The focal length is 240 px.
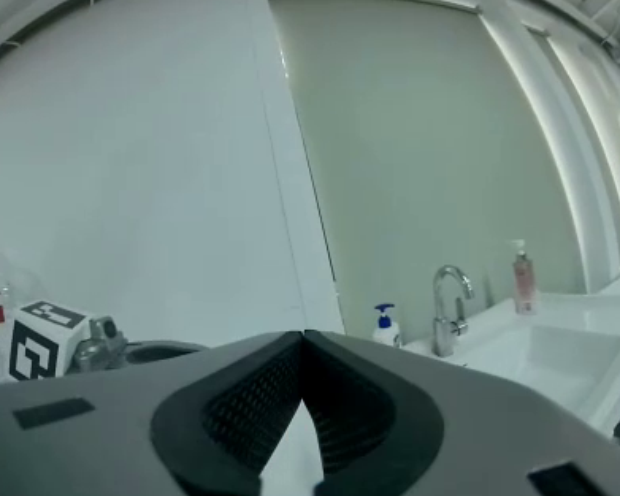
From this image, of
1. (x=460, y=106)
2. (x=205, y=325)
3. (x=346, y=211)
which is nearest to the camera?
(x=205, y=325)

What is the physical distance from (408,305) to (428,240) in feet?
0.868

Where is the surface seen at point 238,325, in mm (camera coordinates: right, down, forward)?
(-194, 217, 641)

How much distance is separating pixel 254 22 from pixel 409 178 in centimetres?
91.6

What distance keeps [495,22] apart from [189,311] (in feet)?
8.423

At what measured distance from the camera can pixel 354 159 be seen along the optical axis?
2.915ft

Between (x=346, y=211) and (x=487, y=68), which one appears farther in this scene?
(x=487, y=68)

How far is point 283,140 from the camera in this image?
0.681m

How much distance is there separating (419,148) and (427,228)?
0.354 meters

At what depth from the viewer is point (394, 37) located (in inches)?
38.64

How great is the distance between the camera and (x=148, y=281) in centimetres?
62.6

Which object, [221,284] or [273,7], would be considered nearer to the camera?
[221,284]

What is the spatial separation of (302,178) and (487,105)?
1212 millimetres

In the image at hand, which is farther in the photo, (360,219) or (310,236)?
(360,219)

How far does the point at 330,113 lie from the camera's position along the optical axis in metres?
0.894

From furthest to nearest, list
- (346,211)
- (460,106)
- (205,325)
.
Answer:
(460,106), (346,211), (205,325)

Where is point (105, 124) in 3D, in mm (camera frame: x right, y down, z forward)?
(-748, -427, 633)

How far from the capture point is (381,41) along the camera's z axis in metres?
0.966

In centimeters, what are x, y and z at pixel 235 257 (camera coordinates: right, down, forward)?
(-20.6, 2.9, 65.1)

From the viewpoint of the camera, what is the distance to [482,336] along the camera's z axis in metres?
0.667

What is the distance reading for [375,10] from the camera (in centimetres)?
99.1

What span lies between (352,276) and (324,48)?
1.065 meters

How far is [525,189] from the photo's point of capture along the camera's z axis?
994 millimetres
